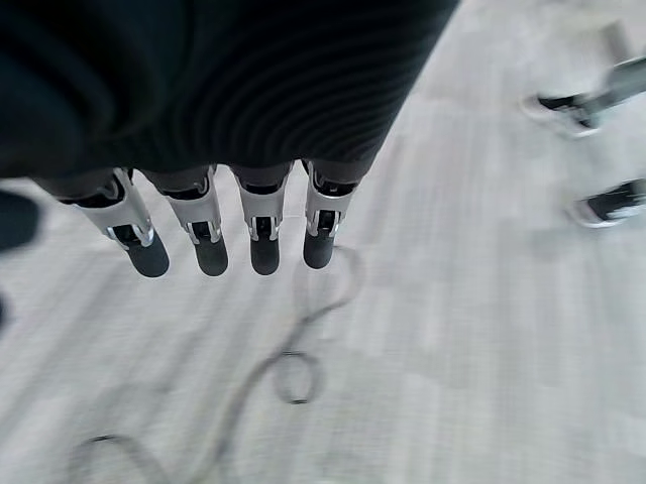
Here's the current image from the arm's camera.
Let me know the depth of pixel x=453, y=351. Tell me briefly.
Answer:
About 22.5 inches.
What's the camera depth reading for pixel x=174, y=294? Answer in a sentence.
Answer:
The camera is 21.9 inches from pixel x=174, y=294.
Check which of pixel x=610, y=214 and pixel x=220, y=447 is farther from the camera. Answer in a sentence.
Answer:
My answer is pixel x=610, y=214.
How far apart, point to point, are pixel x=174, y=294 and pixel x=265, y=73? Tell me briefly.
Answer:
Looks like 21.9 inches.
Am I right that pixel x=351, y=55 is closer to the camera than pixel x=213, y=436, or not? Yes or no?
Answer:
Yes
Work out how far pixel x=220, y=447 is from pixel x=213, y=436. Tell me briefly.
Answer:
About 0.7 inches, straight-line.
